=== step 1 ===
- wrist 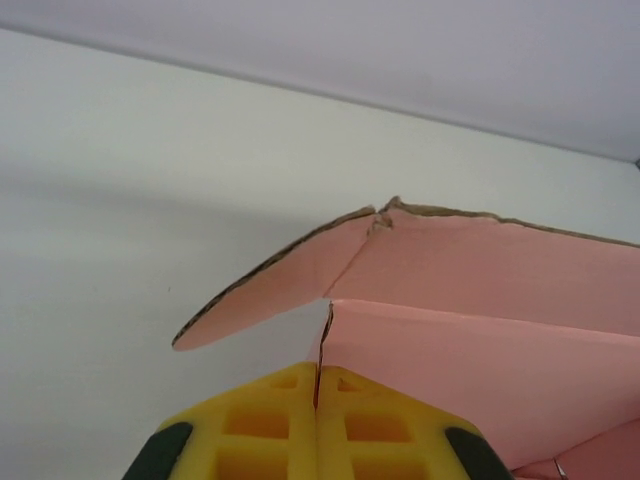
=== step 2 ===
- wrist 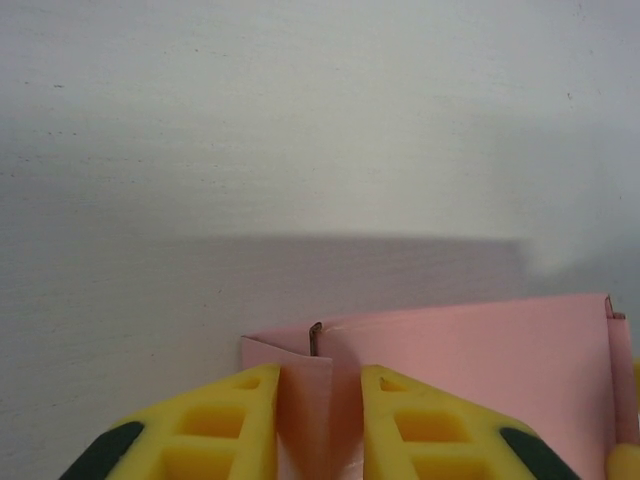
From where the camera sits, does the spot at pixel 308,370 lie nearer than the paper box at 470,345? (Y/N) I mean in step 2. Y
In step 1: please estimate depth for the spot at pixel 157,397 Maybe 0.208 metres.
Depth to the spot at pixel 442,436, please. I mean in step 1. Depth: 0.061 metres.
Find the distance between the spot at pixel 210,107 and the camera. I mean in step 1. About 0.373 metres from the camera.
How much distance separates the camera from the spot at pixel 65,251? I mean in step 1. The spot at pixel 65,251 sits about 0.242 metres away.
